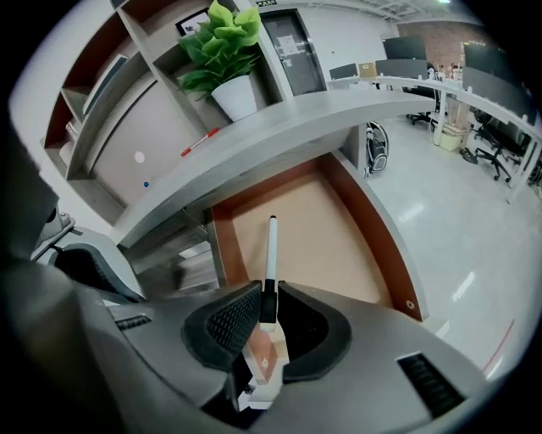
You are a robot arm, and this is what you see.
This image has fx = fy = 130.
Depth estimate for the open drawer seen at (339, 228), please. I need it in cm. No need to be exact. Estimated at 15 cm.
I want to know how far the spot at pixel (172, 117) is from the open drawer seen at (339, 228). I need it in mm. Around 584 mm, point to point.
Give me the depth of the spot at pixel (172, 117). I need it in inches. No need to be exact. I'd estimate 12 in.
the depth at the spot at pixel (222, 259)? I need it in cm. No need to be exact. 13 cm, roughly.
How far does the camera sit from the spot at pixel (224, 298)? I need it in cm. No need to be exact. Around 7 cm.
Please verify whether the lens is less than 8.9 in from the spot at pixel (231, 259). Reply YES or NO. YES
